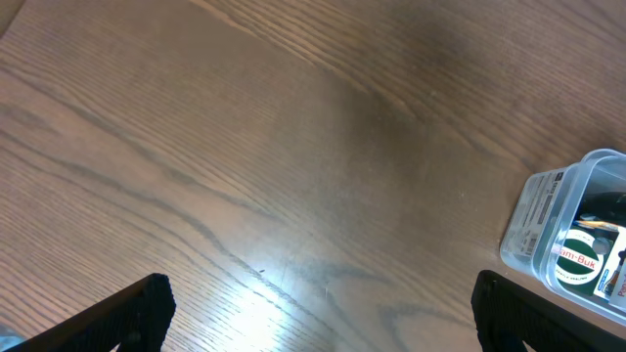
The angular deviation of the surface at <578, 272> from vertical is 84°.
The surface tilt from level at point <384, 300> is 0°.
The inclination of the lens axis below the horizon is 84°.
